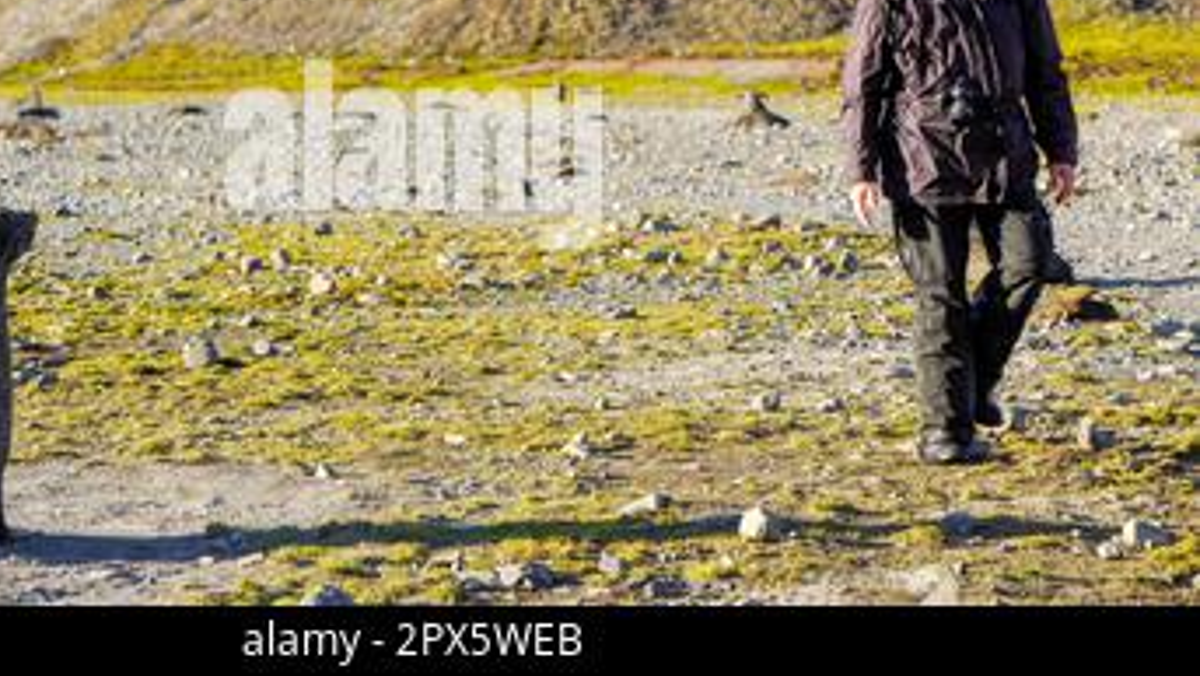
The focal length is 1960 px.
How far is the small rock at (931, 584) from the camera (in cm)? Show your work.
Edge pixels: (906, 583), (962, 583)
Real size ≈ 26.4 cm
Apparent size = 962 − 906 = 56 px
Distance = focal length × real size ÷ apparent size = 1960 × 26.4 ÷ 56 = 924.0 cm
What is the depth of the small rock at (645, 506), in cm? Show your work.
Edge pixels: (618, 511), (673, 499)
Real size ≈ 32.2 cm
Apparent size = √((673 − 618)² + (511 − 499)²) = 56 px
Distance = focal length × real size ÷ apparent size = 1960 × 32.2 ÷ 56 = 1127.0 cm
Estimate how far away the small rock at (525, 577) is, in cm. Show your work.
Edge pixels: (495, 579), (555, 574)
Real size ≈ 30.2 cm
Apparent size = √((555 − 495)² + (579 − 574)²) = 60 px
Distance = focal length × real size ÷ apparent size = 1960 × 30.2 ÷ 60 = 986.5 cm
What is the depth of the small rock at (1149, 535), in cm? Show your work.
Edge pixels: (1120, 530), (1174, 539)
Real size ≈ 27.9 cm
Apparent size = √((1174 − 1120)² + (539 − 530)²) = 55 px
Distance = focal length × real size ÷ apparent size = 1960 × 27.9 ÷ 55 = 994.3 cm
